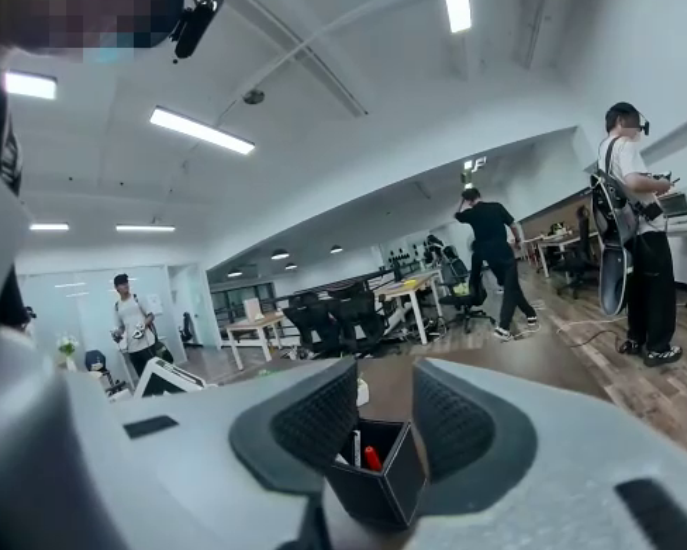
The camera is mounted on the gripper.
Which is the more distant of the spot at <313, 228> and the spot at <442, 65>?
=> spot at <313, 228>
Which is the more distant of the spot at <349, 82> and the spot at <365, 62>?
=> spot at <349, 82>
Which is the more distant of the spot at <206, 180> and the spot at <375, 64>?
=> spot at <206, 180>
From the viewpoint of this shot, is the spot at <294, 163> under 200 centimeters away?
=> No.
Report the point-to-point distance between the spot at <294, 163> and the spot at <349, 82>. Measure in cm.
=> 167
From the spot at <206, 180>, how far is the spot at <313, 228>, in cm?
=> 249
